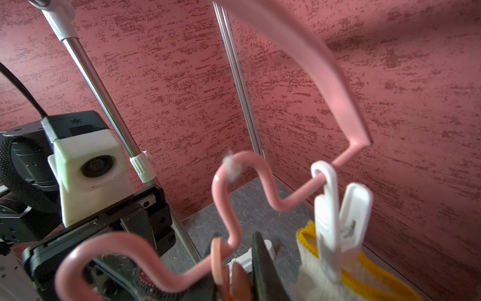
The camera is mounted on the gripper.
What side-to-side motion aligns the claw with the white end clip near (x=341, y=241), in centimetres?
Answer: 5.5 centimetres right
